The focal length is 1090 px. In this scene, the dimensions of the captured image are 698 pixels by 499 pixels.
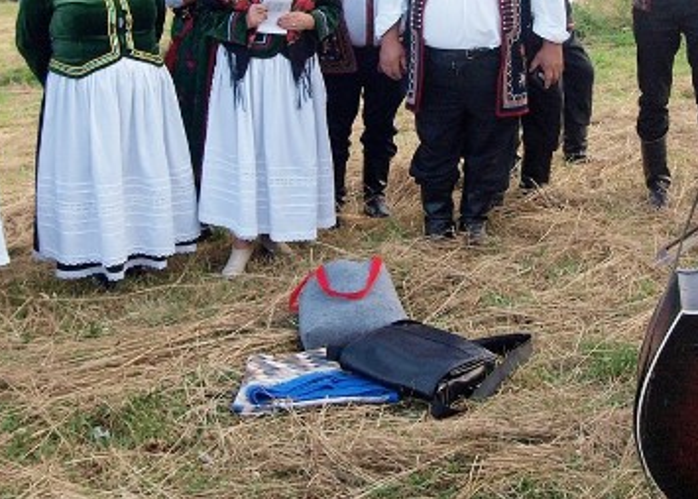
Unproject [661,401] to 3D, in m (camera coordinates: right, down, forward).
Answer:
(0.71, 0.34, 2.47)

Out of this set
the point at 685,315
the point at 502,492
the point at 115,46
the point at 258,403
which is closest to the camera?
the point at 685,315

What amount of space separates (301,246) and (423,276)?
81cm

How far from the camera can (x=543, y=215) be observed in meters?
5.74

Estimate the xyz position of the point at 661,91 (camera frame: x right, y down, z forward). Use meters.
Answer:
(1.67, -0.84, 5.66)

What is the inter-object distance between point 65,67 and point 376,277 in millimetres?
1689

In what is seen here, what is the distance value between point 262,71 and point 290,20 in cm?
28

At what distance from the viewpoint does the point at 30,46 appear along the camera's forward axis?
4.99m

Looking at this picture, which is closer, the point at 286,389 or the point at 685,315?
the point at 685,315

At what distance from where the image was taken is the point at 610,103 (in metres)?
8.89

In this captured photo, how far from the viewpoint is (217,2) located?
5.22 metres

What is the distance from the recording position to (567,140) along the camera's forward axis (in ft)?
22.4

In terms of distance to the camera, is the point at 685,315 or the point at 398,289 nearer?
the point at 685,315

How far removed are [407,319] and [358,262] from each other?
0.37 m

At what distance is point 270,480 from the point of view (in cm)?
338

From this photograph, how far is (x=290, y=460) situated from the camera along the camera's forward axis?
3.43 m

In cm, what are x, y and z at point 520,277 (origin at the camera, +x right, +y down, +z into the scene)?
(78, 13, 498)

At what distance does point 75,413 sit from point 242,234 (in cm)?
151

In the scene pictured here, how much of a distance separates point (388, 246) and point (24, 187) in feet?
10.4

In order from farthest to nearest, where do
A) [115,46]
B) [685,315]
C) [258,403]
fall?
[115,46] > [258,403] > [685,315]

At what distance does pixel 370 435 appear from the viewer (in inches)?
137

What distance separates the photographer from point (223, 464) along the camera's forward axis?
352 centimetres

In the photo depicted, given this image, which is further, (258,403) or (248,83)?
(248,83)
